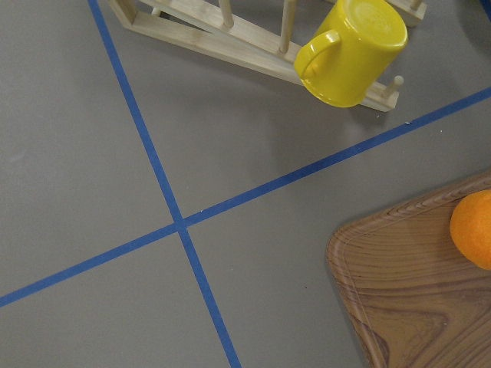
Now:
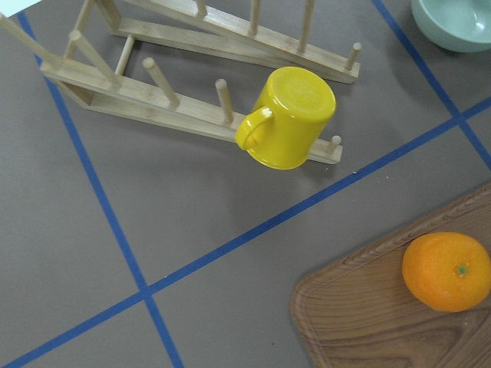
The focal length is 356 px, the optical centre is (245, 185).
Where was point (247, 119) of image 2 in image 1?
[310, 44]
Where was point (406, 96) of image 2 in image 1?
[472, 47]
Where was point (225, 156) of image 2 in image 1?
[271, 92]
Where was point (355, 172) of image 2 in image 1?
[408, 122]
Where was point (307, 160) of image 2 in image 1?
[359, 105]
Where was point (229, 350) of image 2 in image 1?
[260, 290]
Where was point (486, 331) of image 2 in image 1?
out of view
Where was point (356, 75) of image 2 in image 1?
[421, 17]
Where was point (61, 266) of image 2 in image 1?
[94, 191]
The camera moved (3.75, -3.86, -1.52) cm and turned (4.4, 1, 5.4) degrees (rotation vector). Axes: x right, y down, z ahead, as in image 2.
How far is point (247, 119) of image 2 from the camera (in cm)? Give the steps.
Match in image 1: (310, 44)
Lens distortion: small
Without the rotation = (310, 44) rotated by (-4.4, -1, -5.4) degrees = (290, 70)
Parallax in y = 70 - 119 = -49 px
Pixels from centre = 70 - 185 = -115 px
Depth = (focal length * move down - pixels from centre * move ahead) / parallax = (356 * (-3.86) - (-115) * (-1.52)) / (-49) = (-1374.16 - 174.8) / (-49) = -1548.96 / (-49) = 31.6 cm
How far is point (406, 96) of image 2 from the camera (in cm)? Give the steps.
Match in image 1: (472, 47)
Lens distortion: small
Without the rotation = (472, 47) rotated by (-4.4, -1, -5.4) degrees = (445, 59)
Parallax in x = 445 - 406 = 39 px
Pixels from centre = 445 - 245 = 200 px
Depth = (focal length * move right - pixels from centre * move ahead) / parallax = (356 * 3.75 - 200 * (-1.52)) / 39 = (1335 - (-304)) / 39 = 1639 / 39 = 42.0 cm
